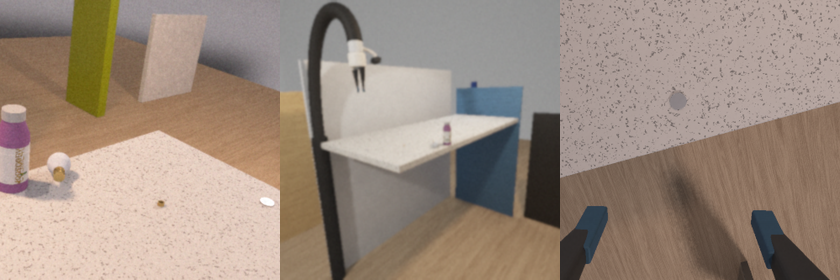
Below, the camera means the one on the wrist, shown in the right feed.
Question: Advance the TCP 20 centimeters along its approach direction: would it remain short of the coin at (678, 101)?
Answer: yep

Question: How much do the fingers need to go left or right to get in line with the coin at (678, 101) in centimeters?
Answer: left by 0.5

